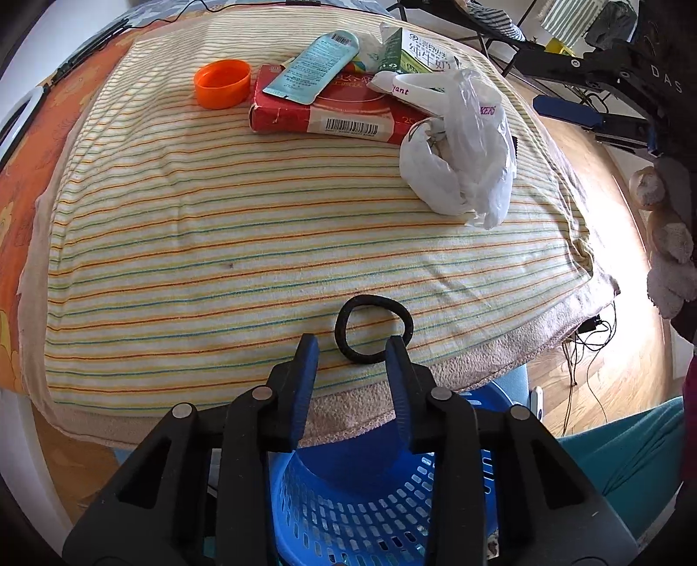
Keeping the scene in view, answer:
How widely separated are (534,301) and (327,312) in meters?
0.157

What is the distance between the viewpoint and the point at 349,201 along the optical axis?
0.156 metres

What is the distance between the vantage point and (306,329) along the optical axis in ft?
0.425

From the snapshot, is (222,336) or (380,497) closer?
(222,336)

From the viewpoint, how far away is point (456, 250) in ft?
0.547

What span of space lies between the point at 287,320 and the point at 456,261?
0.110 meters

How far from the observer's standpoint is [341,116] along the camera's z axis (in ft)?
0.500

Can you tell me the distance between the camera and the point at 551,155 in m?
0.289

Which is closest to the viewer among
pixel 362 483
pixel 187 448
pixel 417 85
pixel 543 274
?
pixel 187 448

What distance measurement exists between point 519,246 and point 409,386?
170 mm

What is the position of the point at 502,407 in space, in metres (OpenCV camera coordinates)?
(0.145, 0.125, 0.203)

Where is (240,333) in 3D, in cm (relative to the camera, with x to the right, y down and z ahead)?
(-5.3, 2.8, 12.1)

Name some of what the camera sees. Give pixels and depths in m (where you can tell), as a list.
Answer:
- white plastic bag [461,147]: 0.121 m
- blue mesh basket [370,500]
- black hair tie [374,329]
- striped towel [217,227]: 0.132 m

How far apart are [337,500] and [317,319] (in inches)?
13.80

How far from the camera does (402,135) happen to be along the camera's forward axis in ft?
0.564

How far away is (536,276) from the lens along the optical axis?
18.3 cm

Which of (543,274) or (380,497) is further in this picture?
(380,497)

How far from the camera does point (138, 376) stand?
97mm
